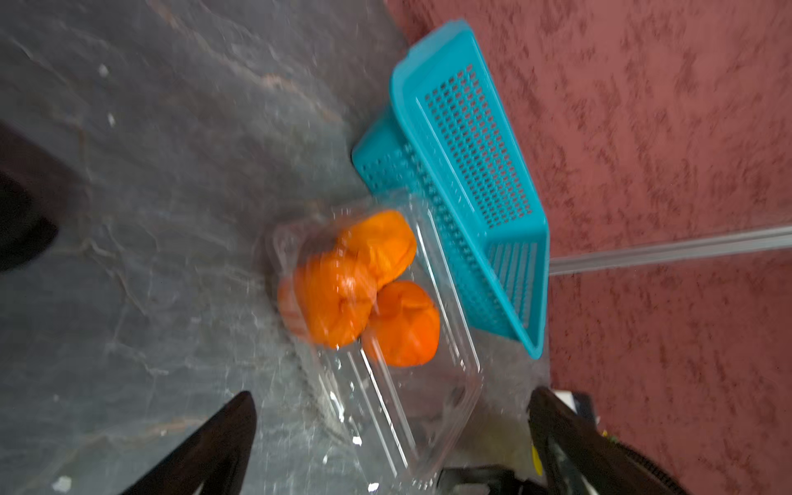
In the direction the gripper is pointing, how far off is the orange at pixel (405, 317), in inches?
The fingertips would draw level with the orange at pixel (405, 317) after a forward move of 4.9 inches.
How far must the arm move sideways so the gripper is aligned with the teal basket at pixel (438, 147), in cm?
I need to move sideways to line up with the teal basket at pixel (438, 147), and the move is 7.5 centimeters right.
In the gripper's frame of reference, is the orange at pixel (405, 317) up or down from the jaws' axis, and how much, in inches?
The up/down move of the end effector in its own frame that lines it up with the orange at pixel (405, 317) is 2.8 inches down.
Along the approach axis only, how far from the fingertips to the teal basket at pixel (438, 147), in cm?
Only counting the approach direction, the teal basket at pixel (438, 147) is forward of the fingertip plane by 41.0 centimeters.
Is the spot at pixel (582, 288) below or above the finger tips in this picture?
In the picture, the spot at pixel (582, 288) is above the finger tips.
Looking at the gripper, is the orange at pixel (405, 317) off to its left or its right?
To line up with the orange at pixel (405, 317), the gripper must shift right.
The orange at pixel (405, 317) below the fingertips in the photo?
No.
